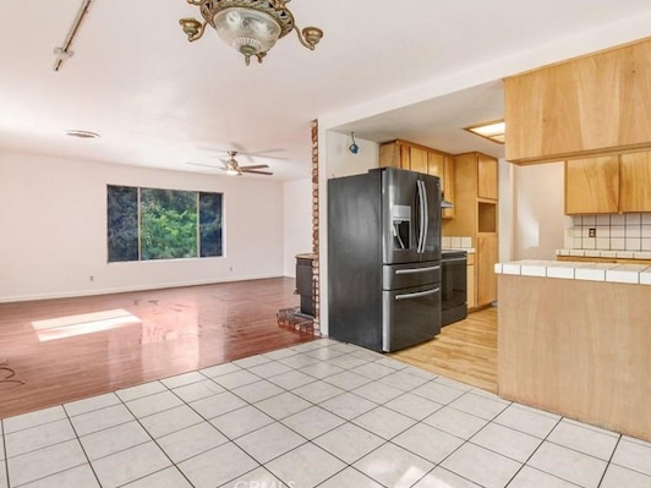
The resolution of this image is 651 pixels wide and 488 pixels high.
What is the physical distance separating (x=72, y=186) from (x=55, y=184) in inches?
9.9

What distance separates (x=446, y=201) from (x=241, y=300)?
12.8ft

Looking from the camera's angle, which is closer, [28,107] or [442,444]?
[442,444]

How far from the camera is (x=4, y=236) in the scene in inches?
254

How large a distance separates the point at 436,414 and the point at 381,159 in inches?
130

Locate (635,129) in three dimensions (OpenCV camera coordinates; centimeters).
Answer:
(185, -69, 207)

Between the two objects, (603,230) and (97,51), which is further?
(603,230)

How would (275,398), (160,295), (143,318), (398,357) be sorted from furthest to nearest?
(160,295)
(143,318)
(398,357)
(275,398)

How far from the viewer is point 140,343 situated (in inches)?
161

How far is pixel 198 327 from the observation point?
475 centimetres

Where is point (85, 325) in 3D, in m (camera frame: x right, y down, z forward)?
(-3.09, 1.06, 4.88)

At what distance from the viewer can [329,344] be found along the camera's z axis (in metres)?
3.90

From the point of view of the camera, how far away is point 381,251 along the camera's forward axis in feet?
11.5

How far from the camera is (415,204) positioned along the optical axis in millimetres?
3683

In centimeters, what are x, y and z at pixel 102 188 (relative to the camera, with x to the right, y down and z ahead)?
(-433, -107, 732)

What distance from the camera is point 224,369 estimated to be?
3219 millimetres

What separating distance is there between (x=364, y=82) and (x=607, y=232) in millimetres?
3304

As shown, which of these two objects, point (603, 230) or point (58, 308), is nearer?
point (603, 230)

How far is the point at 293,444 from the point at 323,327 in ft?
7.14

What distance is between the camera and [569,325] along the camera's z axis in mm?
2234

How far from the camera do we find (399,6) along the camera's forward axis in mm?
2080

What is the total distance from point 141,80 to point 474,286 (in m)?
4.74

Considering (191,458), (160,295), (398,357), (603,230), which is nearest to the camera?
(191,458)
